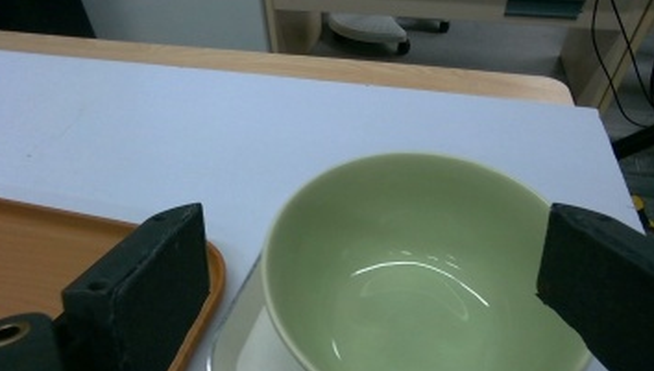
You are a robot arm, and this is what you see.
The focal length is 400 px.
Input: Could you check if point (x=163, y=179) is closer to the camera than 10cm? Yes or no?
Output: no
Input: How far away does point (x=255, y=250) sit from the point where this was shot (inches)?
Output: 9.4in
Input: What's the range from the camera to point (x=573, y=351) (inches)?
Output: 4.7in
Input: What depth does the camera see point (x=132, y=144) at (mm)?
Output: 326mm
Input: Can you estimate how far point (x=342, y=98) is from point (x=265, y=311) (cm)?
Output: 22.1cm
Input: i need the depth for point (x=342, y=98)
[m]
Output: 0.366m
